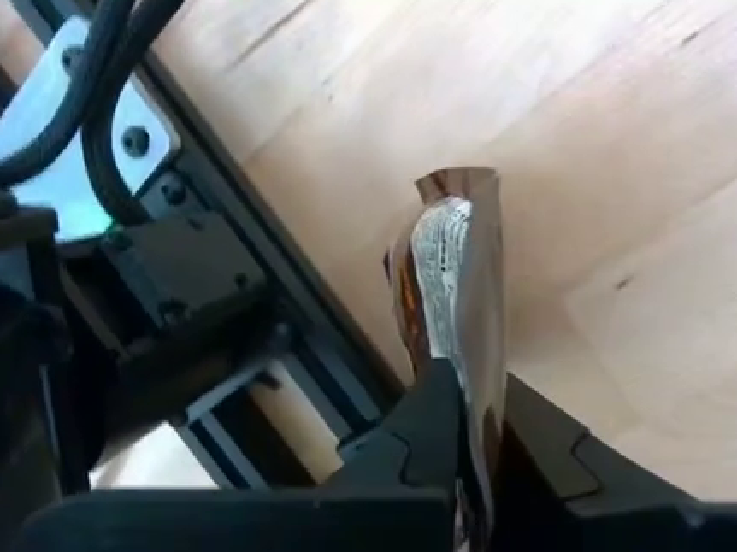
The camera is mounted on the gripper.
[INFO] lens-to-pixel (96, 168) distance (inches): 6
[INFO] farther object (pixel (582, 267) | pixel (643, 477)): pixel (582, 267)
[INFO] pixel (60, 270) distance to camera (inches): 4
[INFO] pixel (209, 441) depth estimate (inches): 8
